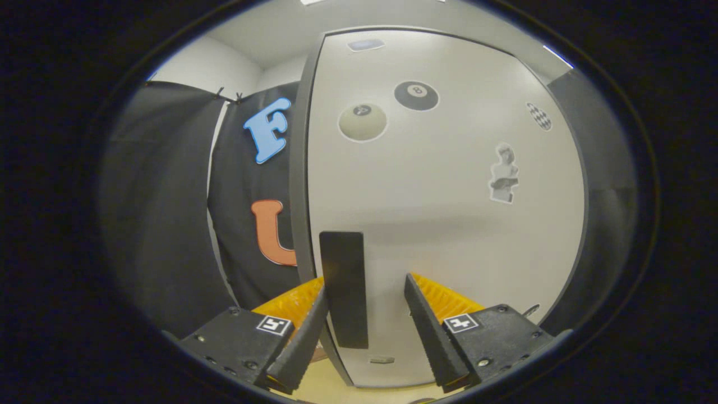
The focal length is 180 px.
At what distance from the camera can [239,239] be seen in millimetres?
808

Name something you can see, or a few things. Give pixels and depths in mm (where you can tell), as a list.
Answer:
- pale billiard ball (363, 122)
- black eight ball (415, 95): 143 mm

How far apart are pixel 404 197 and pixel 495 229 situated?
93mm

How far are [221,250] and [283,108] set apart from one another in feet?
3.200

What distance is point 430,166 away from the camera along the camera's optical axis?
0.474ft

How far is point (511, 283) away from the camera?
134 mm

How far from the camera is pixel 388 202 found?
148 mm

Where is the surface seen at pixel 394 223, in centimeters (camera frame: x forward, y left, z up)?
(14.7, -2.4, -1.3)

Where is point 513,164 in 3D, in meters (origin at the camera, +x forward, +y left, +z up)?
(0.130, -0.145, 0.050)

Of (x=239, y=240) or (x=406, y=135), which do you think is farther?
(x=239, y=240)

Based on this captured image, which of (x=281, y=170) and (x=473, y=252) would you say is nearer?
(x=473, y=252)

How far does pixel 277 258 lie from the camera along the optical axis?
2.621ft

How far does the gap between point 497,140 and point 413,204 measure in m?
0.114

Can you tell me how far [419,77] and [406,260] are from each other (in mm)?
217

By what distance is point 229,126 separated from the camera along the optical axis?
814 millimetres

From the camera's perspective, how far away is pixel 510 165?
130 mm

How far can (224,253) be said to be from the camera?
792mm
